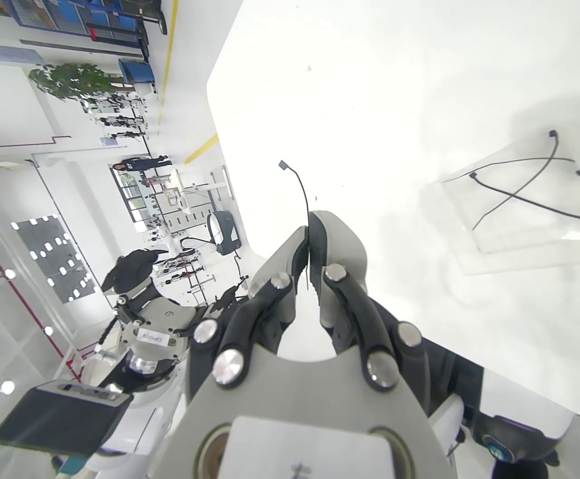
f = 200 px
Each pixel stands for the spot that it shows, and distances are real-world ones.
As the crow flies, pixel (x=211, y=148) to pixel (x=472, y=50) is 328.4 centimetres.
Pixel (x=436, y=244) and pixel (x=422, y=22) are 22.2 centimetres apart.
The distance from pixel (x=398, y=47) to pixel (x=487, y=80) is 9.3 centimetres.
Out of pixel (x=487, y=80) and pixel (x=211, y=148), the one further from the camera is pixel (x=211, y=148).
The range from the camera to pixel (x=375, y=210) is 29.3 centimetres.
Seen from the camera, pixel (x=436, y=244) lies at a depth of 24.0 centimetres.
